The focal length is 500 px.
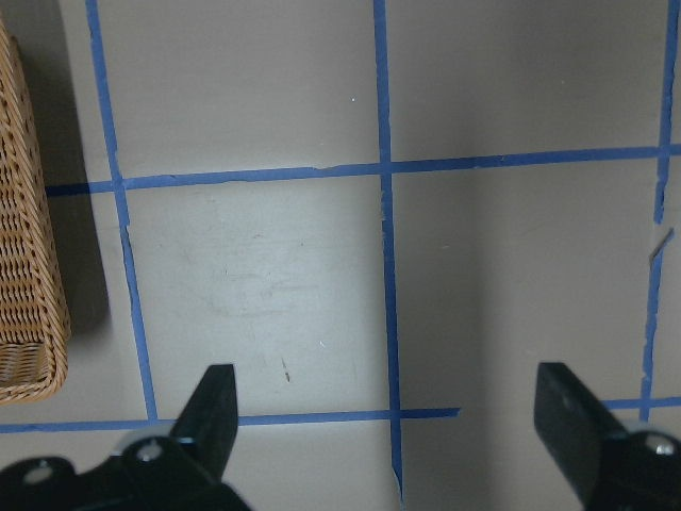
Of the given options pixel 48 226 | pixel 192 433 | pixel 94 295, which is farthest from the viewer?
pixel 94 295

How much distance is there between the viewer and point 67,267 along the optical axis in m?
0.464

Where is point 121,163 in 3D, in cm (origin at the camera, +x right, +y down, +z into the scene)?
(-20.2, -8.0, 44.2)

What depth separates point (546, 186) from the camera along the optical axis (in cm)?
43.7

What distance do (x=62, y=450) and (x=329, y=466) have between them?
27.3 cm

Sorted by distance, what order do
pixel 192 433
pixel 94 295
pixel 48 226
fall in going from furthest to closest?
pixel 94 295, pixel 48 226, pixel 192 433

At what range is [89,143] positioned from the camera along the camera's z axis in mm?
438

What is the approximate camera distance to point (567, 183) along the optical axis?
43.5cm

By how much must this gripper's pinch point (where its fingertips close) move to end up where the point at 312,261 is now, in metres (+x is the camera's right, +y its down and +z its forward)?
(-0.045, -0.032, 0.298)

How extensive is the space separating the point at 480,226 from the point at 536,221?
0.050 metres

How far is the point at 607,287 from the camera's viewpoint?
0.455 metres

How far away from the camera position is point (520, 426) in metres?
0.487

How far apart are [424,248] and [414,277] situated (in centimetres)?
2.8

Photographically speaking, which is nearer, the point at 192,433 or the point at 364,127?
the point at 192,433

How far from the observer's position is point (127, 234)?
1.495 ft

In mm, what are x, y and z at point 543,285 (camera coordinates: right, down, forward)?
(178, 29, 456)

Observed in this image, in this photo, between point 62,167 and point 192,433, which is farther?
point 62,167

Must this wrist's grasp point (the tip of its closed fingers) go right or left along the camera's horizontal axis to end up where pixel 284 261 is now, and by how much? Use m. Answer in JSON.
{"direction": "left", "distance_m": 0.071}

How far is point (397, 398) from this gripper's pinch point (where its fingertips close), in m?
0.342

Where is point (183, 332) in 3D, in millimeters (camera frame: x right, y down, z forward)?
(-158, 75, 475)

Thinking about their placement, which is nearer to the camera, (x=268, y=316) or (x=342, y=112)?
(x=342, y=112)

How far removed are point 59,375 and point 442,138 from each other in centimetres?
38.2

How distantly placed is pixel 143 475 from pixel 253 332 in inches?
15.25

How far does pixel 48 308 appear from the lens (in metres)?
0.403

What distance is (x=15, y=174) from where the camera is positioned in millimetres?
385

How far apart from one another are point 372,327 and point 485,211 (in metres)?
0.148

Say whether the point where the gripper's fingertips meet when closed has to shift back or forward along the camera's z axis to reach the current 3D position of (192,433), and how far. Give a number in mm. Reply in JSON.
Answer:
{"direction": "back", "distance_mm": 50}
